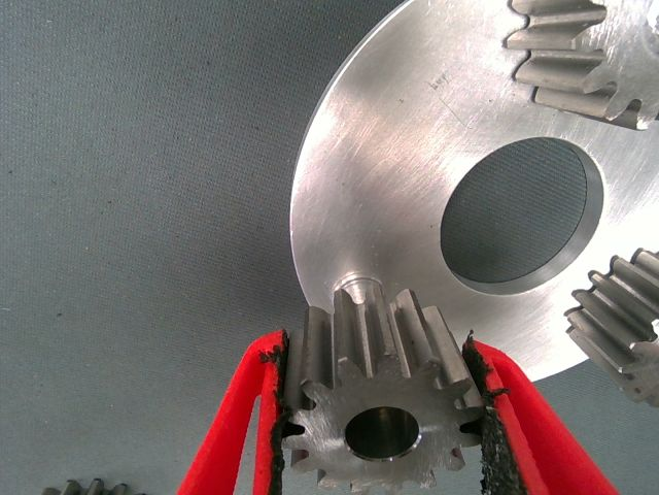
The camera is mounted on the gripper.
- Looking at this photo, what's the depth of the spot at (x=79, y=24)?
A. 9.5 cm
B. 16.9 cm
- A. 9.5 cm
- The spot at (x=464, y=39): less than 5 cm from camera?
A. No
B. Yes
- A. No
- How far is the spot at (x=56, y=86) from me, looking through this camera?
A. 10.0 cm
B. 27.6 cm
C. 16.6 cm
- A. 10.0 cm
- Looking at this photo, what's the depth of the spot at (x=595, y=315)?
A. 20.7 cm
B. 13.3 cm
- B. 13.3 cm
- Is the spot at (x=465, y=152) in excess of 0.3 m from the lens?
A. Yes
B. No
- B. No
